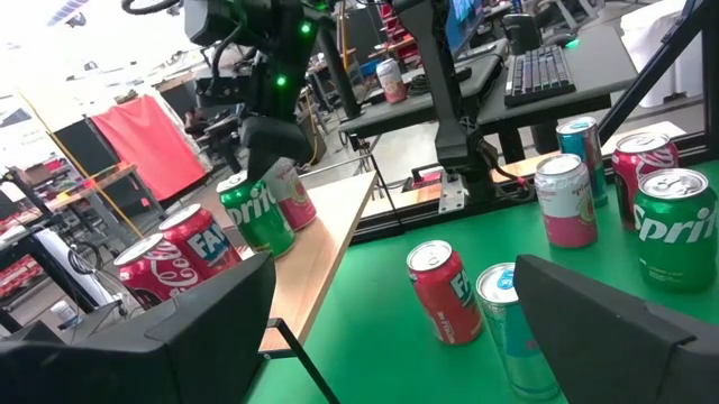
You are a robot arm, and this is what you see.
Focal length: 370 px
What gripper opening do I need for the red can at pixel (438,275)? Answer in mm. Roughly is fine. 60 millimeters wide.
How far does the red can at pixel (438,275) lie from the point of view of this shot? Answer in mm. Roughly is fine. I'd estimate 406 millimeters.
In the real world, how long is the red can at pixel (438,275)? Answer in mm. Roughly is fine. I'd say 132 millimeters.
What's the camera's distance to the blue can at pixel (578,136)? Answer in mm. Roughly is fine. I'd say 520 millimeters.
